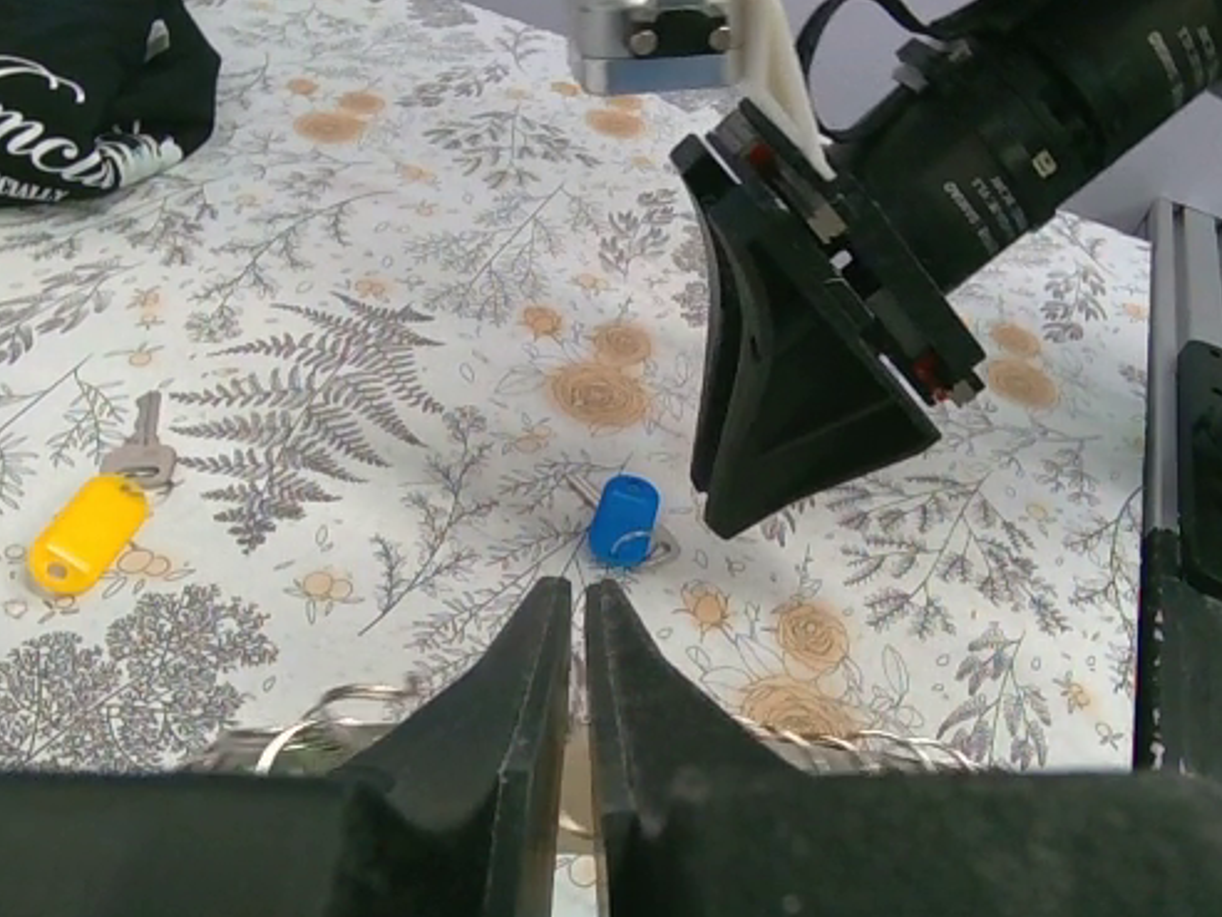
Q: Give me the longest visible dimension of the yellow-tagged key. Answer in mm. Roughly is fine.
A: 47
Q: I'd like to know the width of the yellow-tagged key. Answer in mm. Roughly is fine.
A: 21
